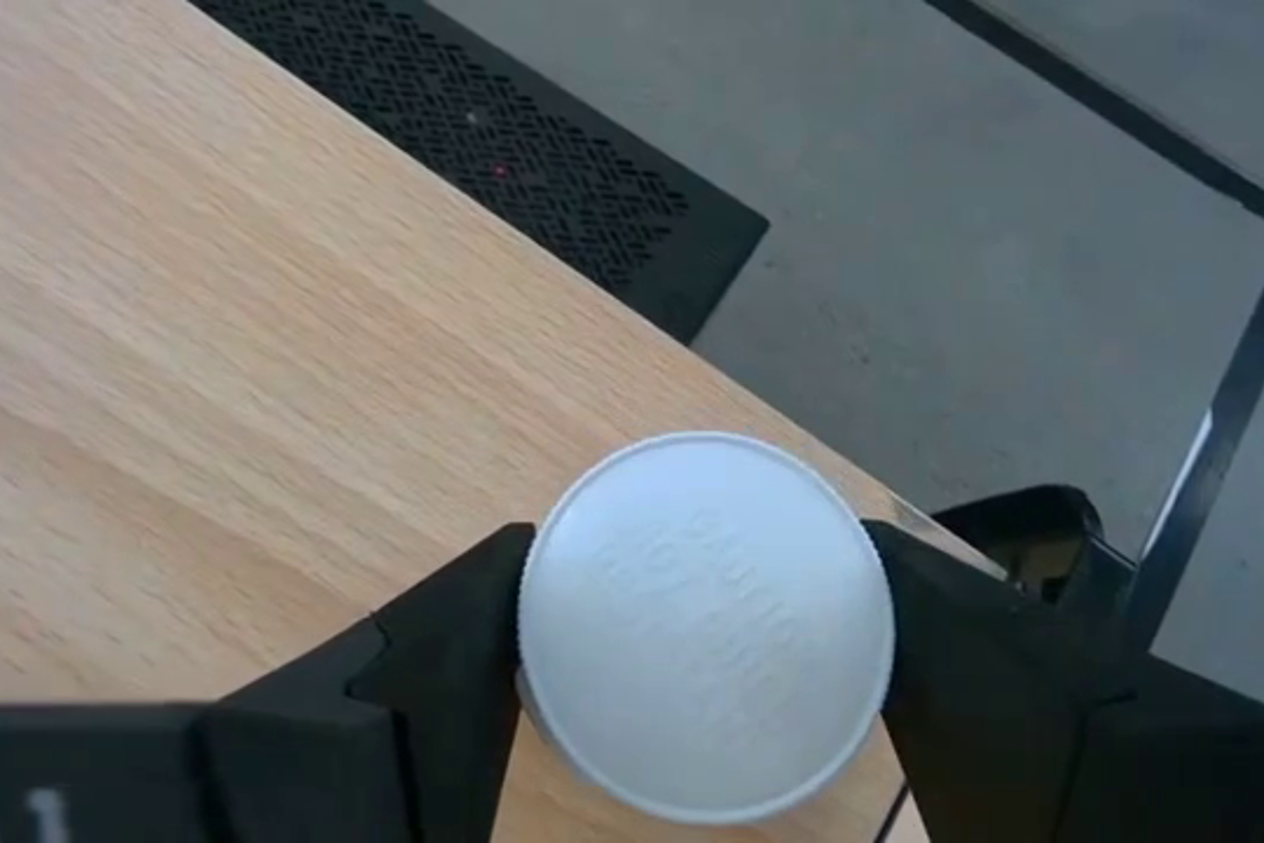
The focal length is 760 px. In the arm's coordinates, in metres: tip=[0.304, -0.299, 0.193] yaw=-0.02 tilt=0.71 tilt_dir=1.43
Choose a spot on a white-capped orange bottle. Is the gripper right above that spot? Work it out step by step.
White-capped orange bottle: pixel (701, 626)
Going straight down, the gripper lands at: (695, 554)
Offset right in the image ≈ -0.005 m
Offset up in the image ≈ -0.013 m
Image right, in the arm's axes = (cos(yaw), sin(yaw)) = (cos(-0.02), sin(-0.02)) = (1.000, -0.020)
Image up, in the arm's axes = (-sin(yaw), cos(yaw)) = (0.020, 1.000)
Move = offset right · image right + offset up · image up = -0.005 · (1.000, -0.020) + (-0.013) · (0.020, 1.000) = (-0.005, -0.013) m
New position = tip + move = (0.304, -0.299) + (-0.005, -0.013) = (0.299, -0.312) m
Distance to move = √((-0.005)² + (-0.013)²) = 0.014 m
Lined up (within 0.02 m)? 0.014 < 0.02, so yes
